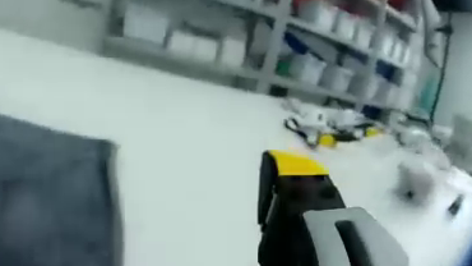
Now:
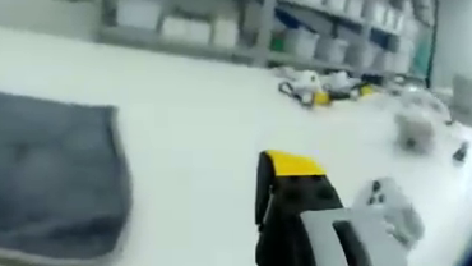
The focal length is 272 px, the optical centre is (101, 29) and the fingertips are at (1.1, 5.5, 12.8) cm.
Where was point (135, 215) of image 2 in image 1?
out of view
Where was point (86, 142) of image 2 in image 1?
[78, 183]
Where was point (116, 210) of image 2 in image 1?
out of view
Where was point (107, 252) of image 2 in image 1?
out of view
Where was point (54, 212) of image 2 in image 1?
out of view
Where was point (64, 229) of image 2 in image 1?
out of view
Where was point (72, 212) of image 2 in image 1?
out of view
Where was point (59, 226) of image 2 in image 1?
out of view
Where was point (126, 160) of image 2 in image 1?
[120, 211]
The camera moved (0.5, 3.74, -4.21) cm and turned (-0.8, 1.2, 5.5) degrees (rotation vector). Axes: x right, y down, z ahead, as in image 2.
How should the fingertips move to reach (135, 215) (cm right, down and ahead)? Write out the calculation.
Same point in image 1: out of view, so can't triangulate
Depth by eye ~ 21.5 cm
Right of the camera ~ 3.3 cm
Down from the camera ~ 17.8 cm
From the fingertips = (right, down, depth) - fingertips = (3.3, 17.8, 21.5) - (1.1, 5.5, 12.8) = (2.2, 12.3, 8.7) cm
Between the fingers? no
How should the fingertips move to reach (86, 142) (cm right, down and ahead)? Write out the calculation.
Same point in image 1: (78, 183)
Lens distortion: too large to triangulate
Depth by eye ~ 34.1 cm
Right of the camera ~ -2.0 cm
Down from the camera ~ 15.1 cm
From the fingertips = (right, down, depth) - fingertips = (-2.0, 15.1, 34.1) - (1.1, 5.5, 12.8) = (-3.1, 9.6, 21.3) cm
Between the fingers? no
